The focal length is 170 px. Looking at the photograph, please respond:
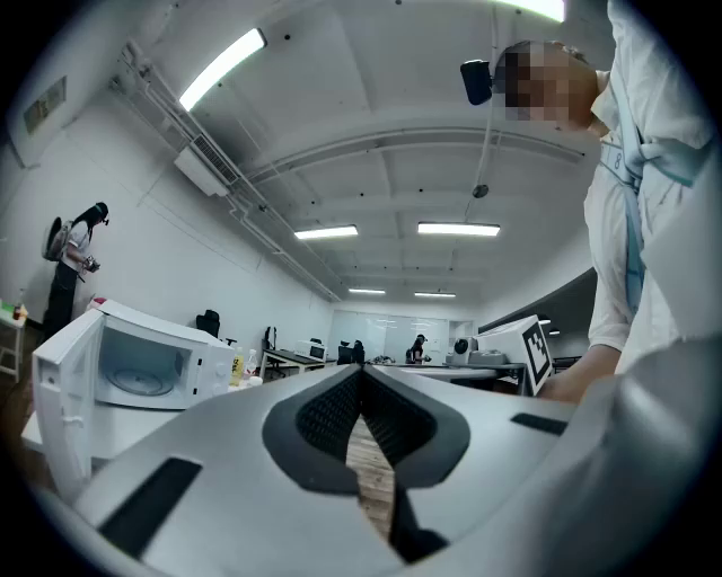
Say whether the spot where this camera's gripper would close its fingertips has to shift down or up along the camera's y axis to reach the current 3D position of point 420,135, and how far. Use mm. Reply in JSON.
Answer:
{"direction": "up", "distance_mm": 1935}

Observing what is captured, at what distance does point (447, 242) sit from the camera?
3.732 metres

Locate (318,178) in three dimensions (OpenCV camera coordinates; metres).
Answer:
(-0.725, -1.855, 2.619)

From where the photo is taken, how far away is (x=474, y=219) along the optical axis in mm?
2829

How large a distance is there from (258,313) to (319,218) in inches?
102.50

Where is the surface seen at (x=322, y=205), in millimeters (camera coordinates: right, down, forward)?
(-792, -1646, 3261)

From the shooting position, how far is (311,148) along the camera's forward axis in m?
1.925

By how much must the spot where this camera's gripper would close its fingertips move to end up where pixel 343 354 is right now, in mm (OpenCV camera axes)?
(-553, 2127, 5042)

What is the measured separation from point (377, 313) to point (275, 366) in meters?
3.573

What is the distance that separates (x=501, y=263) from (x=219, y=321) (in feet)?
22.010

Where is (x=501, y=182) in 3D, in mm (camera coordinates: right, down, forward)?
(2174, -1609, 1944)

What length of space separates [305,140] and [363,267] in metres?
4.234

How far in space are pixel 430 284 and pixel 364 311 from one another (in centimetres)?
252.7

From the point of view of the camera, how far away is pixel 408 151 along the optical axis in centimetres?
196.7

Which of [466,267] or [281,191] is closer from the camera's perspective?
[281,191]

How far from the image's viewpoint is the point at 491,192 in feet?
7.137

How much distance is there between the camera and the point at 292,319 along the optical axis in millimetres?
4677

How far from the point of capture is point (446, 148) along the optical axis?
1.786 metres

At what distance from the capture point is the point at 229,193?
6.884 ft

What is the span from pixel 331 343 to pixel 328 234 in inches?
168.24

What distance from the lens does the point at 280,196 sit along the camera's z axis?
10.078ft

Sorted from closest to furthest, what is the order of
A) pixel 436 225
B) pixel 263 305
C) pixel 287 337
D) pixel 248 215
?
1. pixel 436 225
2. pixel 248 215
3. pixel 263 305
4. pixel 287 337

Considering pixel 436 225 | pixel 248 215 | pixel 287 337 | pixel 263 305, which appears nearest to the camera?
pixel 436 225

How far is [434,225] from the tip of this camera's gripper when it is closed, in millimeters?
2487

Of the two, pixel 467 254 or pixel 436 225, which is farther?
pixel 467 254

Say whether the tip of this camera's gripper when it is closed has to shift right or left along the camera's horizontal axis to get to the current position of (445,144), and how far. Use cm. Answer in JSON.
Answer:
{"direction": "right", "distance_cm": 102.0}

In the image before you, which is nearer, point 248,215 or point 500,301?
point 248,215
